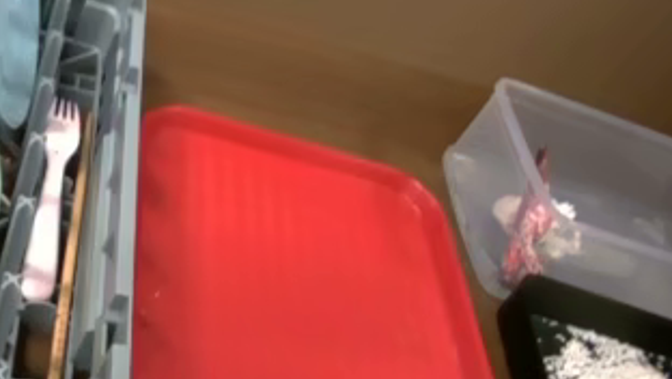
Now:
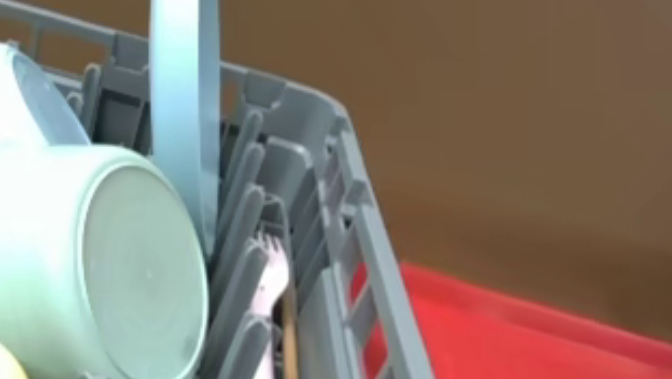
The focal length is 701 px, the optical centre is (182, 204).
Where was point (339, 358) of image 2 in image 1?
[100, 210]
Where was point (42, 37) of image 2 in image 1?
out of view
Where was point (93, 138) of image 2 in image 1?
out of view
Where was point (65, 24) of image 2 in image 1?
out of view
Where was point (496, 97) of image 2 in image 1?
out of view
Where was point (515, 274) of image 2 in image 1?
[292, 105]
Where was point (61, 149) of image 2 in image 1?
out of view
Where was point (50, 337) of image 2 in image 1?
out of view
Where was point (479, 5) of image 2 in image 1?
out of view
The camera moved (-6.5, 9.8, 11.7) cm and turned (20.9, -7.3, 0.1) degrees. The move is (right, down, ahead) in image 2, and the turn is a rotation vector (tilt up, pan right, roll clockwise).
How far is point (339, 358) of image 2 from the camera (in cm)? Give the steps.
Same point in image 1: (100, 210)
Lens distortion: small
With the camera's turn undone = (100, 210) rotated by (-20.9, 7.3, -0.1) degrees = (188, 478)
Shift in x = 188 - 339 = -151 px
Pixels from centre = 188 - 182 = 6 px
Depth = (focal length * move right - pixels from centre * move ahead) / shift = (701 * (-6.5) - 6 * 11.7) / (-151) = (-4556.5 - 70.2) / (-151) = -4626.7 / (-151) = 30.6 cm
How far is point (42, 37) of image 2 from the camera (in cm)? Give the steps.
Same point in image 1: out of view, so can't triangulate
Depth by eye ~ 48.3 cm
